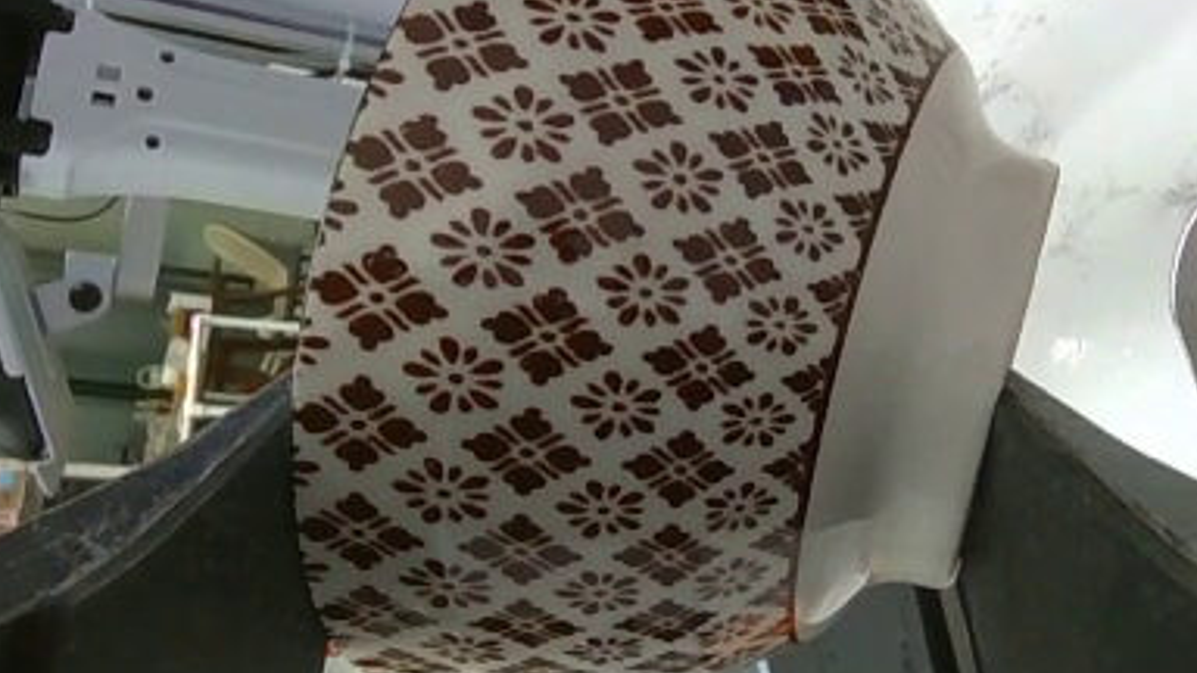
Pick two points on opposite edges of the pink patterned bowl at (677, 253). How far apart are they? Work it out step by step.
Real span ≈ 7.0 cm
Opposite edges: (323, 239), (990, 410)
Span in the image = √((990 − 323)² + (410 − 239)²) = 689 px
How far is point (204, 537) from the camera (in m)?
0.10
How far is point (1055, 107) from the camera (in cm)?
44.5
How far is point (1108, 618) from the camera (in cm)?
9.5
